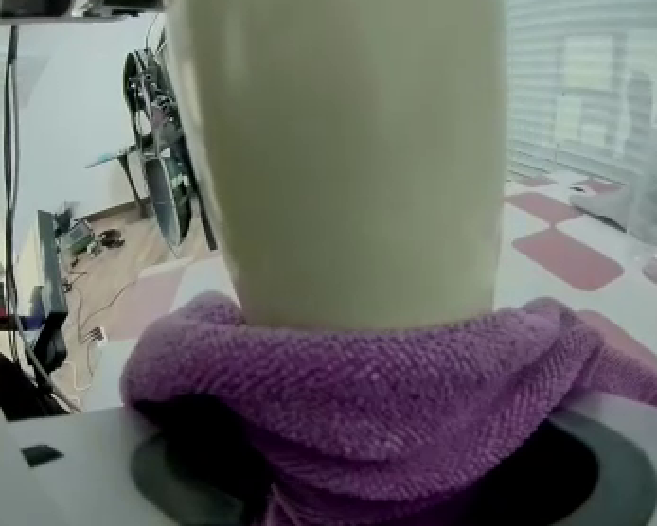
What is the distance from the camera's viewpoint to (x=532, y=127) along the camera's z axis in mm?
410

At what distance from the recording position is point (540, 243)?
20.5 cm

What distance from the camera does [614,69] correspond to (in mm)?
224

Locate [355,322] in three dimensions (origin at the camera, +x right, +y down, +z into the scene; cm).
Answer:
(0.6, 1.5, 7.0)

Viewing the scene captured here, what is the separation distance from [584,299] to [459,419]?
0.520 feet

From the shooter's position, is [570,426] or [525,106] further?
[525,106]

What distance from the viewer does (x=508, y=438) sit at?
0.06m

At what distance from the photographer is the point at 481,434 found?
6.1 cm

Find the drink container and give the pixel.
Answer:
[336, 40]

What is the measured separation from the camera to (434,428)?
0.06 meters

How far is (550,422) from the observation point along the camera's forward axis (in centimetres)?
5.5

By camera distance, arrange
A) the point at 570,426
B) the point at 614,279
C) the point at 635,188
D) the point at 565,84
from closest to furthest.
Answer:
the point at 570,426 < the point at 614,279 < the point at 635,188 < the point at 565,84

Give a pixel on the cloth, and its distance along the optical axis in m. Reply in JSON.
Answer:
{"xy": [390, 411], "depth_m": 0.061}

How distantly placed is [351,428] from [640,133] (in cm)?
49.8

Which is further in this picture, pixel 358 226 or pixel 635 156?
pixel 635 156

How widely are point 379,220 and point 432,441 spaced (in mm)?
55

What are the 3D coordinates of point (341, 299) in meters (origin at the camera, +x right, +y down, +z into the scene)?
(0.003, 0.009, 0.068)

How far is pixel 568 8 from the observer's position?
9.56 inches

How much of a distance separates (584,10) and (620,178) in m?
0.28
